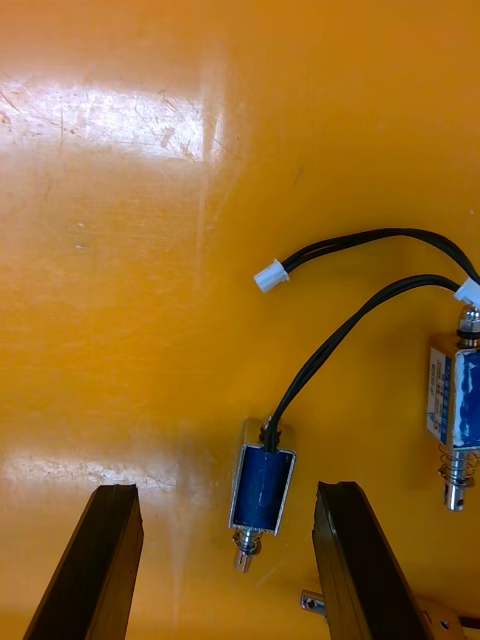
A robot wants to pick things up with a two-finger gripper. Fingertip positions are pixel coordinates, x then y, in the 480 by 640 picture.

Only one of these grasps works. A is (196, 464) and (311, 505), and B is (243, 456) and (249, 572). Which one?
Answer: A

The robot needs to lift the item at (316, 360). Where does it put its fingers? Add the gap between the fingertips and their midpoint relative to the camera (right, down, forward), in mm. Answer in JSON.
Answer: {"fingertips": [[198, 445], [321, 477]], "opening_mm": 40, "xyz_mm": [9, 47, 122]}

